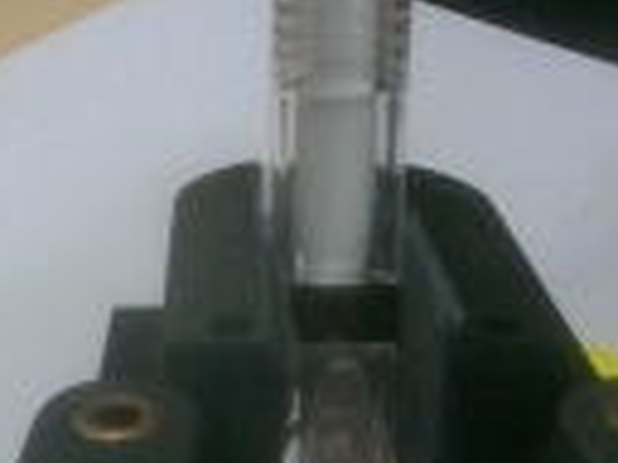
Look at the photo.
### Is the spot at pixel (147, 180) less than 700mm away from where the picture was taken?
Yes

### Is the spot at pixel (572, 151) less than 940mm away from where the picture was taken?
Yes

### Is the spot at pixel (248, 74) less than 400mm away from where the picture was taken?
No

### Is the spot at pixel (345, 311) less than 55mm away from where the picture was taken?
No

### Is the spot at pixel (509, 417) less than 100mm away from where the picture was taken?
Yes

### Is the spot at pixel (181, 12) less than 350mm away from where the picture was taken?
No

### If you measured straight from the spot at pixel (248, 74) to the spot at pixel (509, 417) with a ruler, what would you get (millimetres)?
Approximately 472mm

### Give me the range from the camera to the spot at pixel (243, 397). (Unit: millimetres)
Approximately 77mm

